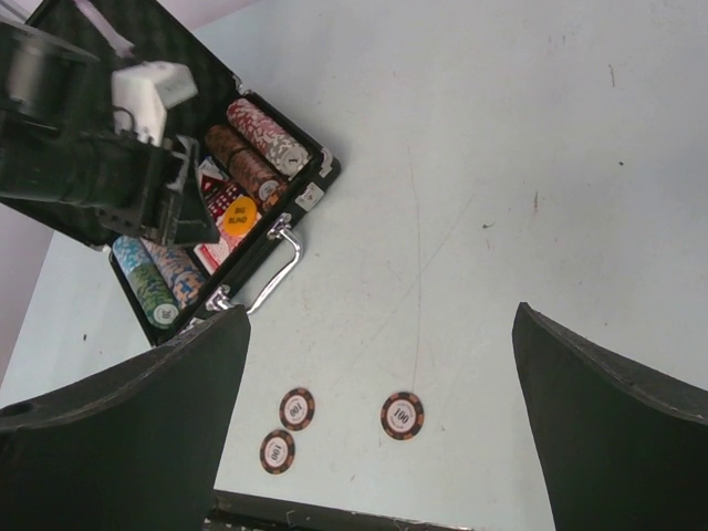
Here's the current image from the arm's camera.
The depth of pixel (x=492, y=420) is 372 mm.
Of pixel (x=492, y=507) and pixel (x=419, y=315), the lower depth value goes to pixel (x=492, y=507).
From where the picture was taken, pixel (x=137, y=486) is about 84 mm away.
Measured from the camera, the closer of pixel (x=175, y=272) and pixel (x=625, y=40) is pixel (x=625, y=40).
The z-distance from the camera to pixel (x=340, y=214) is 526 mm.
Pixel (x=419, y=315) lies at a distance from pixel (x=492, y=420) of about 112 mm.
